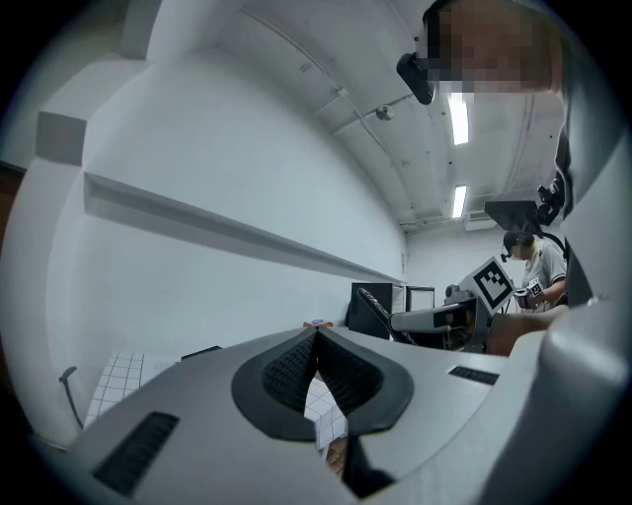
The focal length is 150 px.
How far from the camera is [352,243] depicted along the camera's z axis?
5.453 ft

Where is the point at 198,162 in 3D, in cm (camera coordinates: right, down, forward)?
(-62.1, -48.6, 59.4)

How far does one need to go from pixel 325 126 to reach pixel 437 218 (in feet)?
12.293

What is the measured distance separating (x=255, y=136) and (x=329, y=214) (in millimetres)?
898

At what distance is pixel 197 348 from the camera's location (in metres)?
0.628

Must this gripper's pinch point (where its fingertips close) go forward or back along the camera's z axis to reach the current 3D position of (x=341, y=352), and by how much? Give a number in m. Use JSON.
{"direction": "back", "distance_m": 0.034}

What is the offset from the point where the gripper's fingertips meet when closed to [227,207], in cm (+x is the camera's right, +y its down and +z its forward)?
(-48.6, -30.3, 60.6)

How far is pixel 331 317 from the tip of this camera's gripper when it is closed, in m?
1.541

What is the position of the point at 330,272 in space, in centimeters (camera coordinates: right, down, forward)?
(14.4, 20.0, 155.3)

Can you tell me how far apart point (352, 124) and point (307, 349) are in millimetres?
2168

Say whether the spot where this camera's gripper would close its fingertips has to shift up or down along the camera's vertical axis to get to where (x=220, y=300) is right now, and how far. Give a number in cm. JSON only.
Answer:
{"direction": "down", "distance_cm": 22.3}

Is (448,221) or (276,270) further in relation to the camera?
(448,221)

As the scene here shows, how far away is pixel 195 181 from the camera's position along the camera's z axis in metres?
0.586

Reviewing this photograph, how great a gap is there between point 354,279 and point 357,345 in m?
1.923

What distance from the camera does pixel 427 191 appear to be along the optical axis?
106.56 inches

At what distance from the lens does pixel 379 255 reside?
2.314 metres

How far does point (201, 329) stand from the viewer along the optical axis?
66.9 cm

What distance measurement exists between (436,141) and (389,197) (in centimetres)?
142.8

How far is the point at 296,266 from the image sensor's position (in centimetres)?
123.2

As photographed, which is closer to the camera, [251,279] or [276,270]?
[251,279]

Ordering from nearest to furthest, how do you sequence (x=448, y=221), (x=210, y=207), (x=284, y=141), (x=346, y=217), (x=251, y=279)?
(x=210, y=207), (x=251, y=279), (x=284, y=141), (x=346, y=217), (x=448, y=221)

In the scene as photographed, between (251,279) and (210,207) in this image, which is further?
(251,279)

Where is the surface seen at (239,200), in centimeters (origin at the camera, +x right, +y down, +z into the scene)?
(-43.9, -30.3, 76.9)

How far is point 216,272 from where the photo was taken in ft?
2.551

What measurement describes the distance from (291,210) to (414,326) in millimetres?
1027

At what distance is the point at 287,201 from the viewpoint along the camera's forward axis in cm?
103.1

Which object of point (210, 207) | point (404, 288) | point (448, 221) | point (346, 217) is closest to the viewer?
point (210, 207)
